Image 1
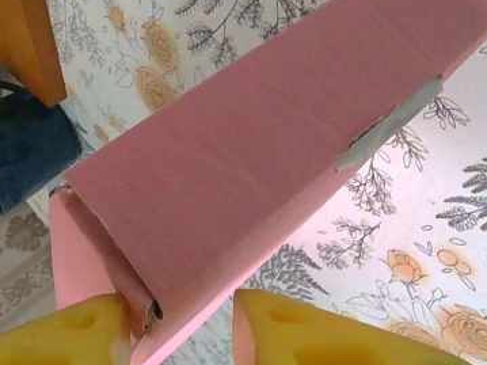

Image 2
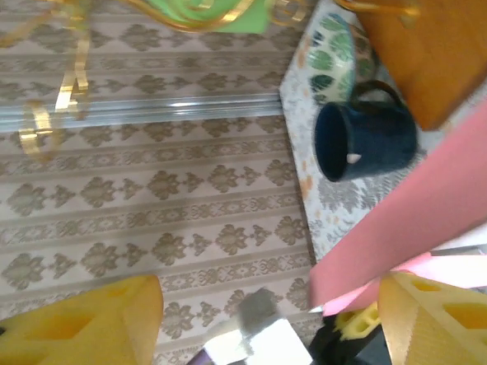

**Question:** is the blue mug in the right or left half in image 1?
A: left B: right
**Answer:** A

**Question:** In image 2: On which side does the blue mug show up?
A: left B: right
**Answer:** B

